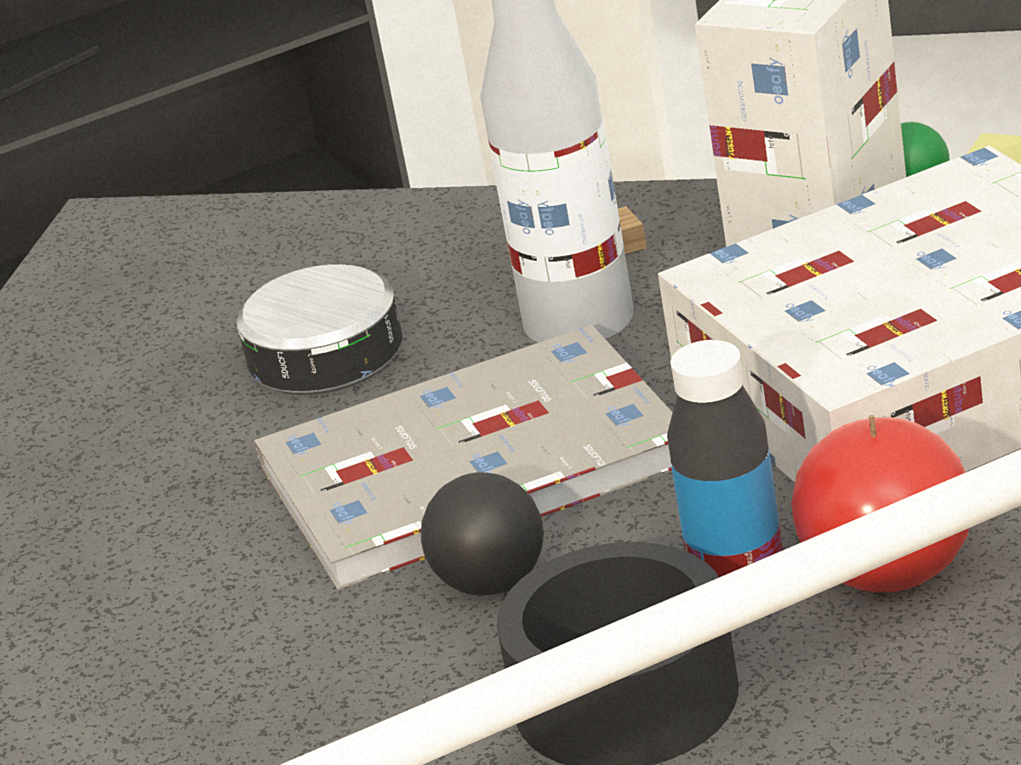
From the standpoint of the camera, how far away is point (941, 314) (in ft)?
4.363

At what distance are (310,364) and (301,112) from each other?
1287 mm

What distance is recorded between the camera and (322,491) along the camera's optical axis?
137.5 centimetres

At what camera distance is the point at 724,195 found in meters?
1.483

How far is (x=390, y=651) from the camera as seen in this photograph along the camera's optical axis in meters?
1.281

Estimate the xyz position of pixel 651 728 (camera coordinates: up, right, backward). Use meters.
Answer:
(-0.144, 0.059, -1.172)

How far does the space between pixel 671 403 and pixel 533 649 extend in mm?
269

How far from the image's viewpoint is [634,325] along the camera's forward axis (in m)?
1.495

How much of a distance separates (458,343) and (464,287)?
61mm

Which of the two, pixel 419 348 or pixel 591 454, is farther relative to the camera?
pixel 419 348

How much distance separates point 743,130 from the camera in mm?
1455

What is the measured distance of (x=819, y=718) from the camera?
3.904 ft

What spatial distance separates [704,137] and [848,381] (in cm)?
183.1

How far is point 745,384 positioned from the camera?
4.445ft

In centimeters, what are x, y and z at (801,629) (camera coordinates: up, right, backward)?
(-10.9, 12.8, -124.5)

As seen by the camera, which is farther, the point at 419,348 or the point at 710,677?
the point at 419,348

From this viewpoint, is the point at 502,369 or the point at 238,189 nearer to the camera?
the point at 502,369

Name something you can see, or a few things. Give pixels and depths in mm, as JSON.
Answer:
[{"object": "bottle", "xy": [721, 461], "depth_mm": 1219}, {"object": "can", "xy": [320, 329], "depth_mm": 1474}]
